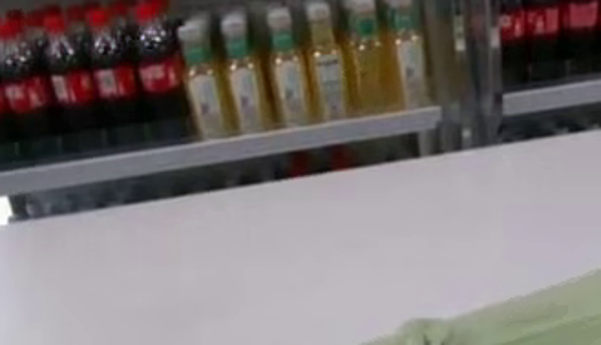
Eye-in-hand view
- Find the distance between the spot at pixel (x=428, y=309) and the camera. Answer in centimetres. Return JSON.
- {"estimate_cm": 32.0}
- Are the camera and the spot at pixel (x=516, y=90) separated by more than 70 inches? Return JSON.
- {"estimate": false}
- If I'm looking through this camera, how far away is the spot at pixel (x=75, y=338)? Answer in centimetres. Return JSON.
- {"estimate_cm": 35.7}
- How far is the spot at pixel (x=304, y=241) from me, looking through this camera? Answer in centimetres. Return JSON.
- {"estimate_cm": 43.5}
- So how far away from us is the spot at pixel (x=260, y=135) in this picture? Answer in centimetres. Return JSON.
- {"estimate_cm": 108.6}
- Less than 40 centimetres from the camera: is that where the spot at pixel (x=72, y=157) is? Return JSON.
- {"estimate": false}
